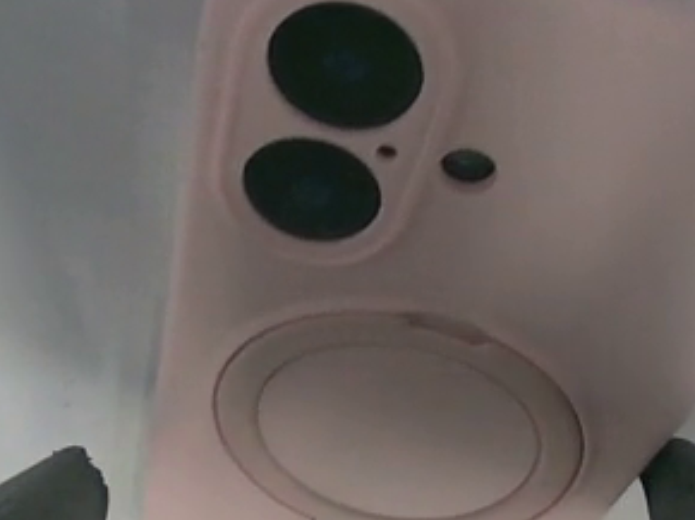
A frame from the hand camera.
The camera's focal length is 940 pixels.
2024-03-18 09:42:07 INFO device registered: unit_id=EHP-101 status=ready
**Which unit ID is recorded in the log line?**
EHP-101

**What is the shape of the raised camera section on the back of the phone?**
It is an elongated shape with rounded ends.

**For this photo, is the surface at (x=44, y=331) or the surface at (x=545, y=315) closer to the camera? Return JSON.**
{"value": "surface at (x=545, y=315)"}

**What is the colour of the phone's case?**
Pale pink

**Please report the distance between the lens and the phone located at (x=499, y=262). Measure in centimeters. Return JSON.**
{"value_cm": 11.5}

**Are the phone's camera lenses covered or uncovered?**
Uncovered

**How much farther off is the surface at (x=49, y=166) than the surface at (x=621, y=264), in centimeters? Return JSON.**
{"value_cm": 2.3}

